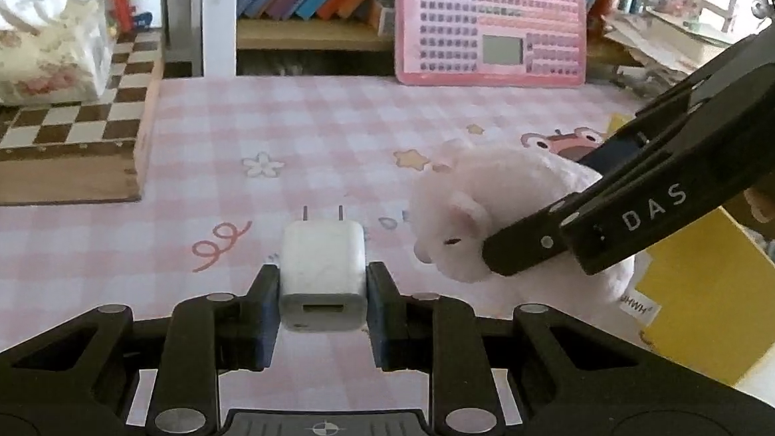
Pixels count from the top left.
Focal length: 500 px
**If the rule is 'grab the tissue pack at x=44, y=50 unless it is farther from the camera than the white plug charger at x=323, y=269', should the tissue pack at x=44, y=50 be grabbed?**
No.

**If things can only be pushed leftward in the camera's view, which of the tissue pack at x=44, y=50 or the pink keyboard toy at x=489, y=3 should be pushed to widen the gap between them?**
The tissue pack.

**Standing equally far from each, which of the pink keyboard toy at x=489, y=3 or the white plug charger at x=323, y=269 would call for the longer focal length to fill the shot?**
The white plug charger.

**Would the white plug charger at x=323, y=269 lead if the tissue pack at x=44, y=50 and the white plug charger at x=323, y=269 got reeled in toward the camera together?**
Yes.

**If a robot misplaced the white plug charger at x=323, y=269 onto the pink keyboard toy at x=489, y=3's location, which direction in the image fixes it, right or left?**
Left.

